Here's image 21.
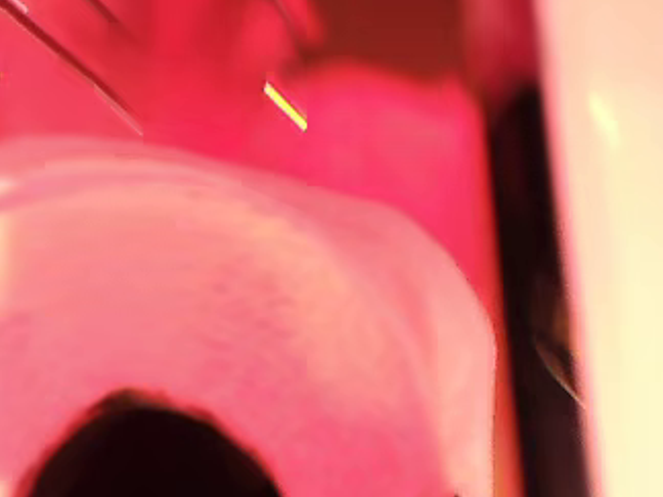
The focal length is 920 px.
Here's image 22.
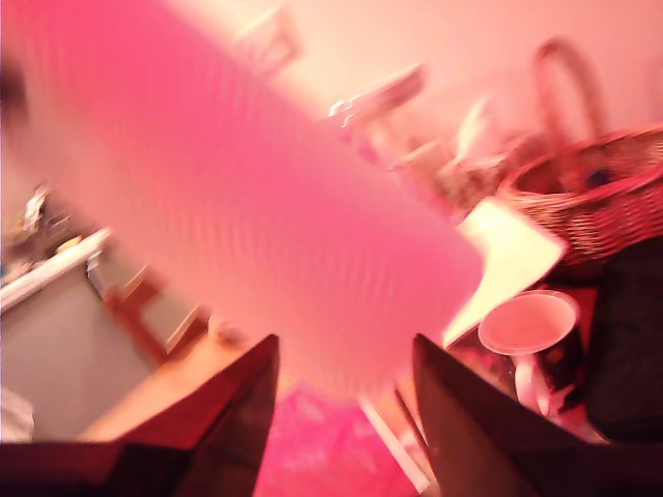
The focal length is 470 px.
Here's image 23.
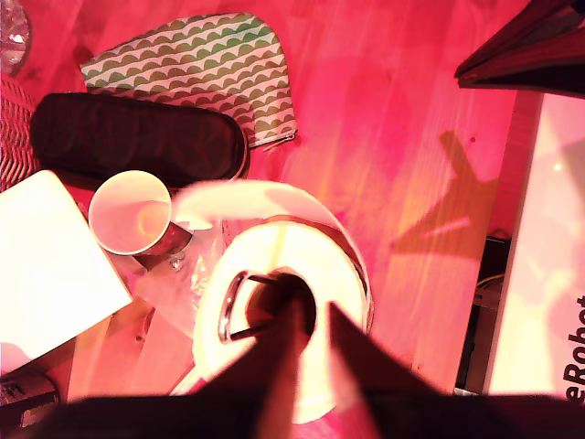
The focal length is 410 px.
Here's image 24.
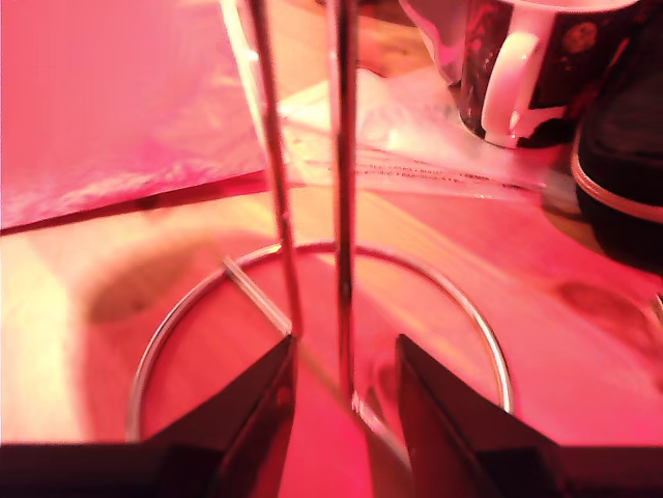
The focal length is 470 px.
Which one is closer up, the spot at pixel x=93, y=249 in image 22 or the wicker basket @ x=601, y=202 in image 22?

wicker basket @ x=601, y=202 in image 22

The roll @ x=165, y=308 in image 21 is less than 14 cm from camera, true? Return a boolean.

true

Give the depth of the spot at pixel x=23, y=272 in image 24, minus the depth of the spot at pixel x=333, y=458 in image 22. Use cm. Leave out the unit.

-26.9

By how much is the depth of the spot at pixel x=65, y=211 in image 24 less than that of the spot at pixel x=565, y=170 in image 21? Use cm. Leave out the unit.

10.7

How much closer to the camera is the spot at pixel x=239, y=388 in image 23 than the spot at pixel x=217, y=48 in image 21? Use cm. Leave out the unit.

28.1

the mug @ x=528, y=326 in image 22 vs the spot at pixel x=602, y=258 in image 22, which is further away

spot at pixel x=602, y=258 in image 22

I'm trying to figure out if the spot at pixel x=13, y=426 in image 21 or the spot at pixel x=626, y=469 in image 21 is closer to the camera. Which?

spot at pixel x=13, y=426 in image 21

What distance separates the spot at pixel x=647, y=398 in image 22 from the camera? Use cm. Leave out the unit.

32.3

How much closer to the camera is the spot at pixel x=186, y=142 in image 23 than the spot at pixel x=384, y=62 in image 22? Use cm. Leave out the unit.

36.7

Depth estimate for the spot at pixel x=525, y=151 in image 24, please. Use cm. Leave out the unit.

26.3

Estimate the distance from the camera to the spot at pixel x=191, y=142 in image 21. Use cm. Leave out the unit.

36.0

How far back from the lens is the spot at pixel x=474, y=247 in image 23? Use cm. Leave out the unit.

41.7

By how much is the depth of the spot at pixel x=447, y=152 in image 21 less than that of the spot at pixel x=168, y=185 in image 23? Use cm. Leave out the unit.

9.3

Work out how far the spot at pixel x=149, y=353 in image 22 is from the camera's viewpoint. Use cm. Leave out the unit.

87.1

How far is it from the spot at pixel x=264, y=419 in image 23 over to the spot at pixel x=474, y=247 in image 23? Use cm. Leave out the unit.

38.1

